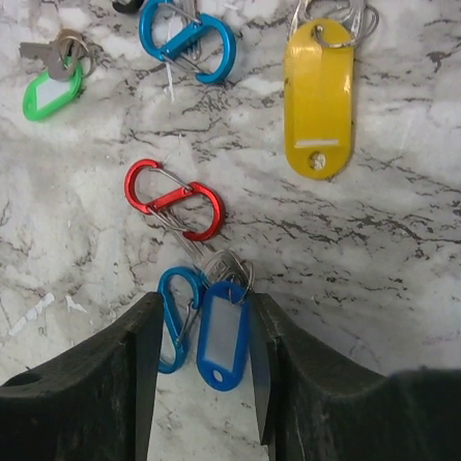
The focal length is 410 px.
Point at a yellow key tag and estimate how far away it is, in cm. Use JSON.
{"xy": [317, 71], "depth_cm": 12.8}
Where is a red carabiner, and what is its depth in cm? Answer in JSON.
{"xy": [193, 189], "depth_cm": 16.2}
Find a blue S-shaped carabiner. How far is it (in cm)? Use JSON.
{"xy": [172, 316], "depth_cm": 18.0}
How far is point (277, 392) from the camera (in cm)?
8.6
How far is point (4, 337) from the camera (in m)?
0.272
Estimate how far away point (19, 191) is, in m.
0.239
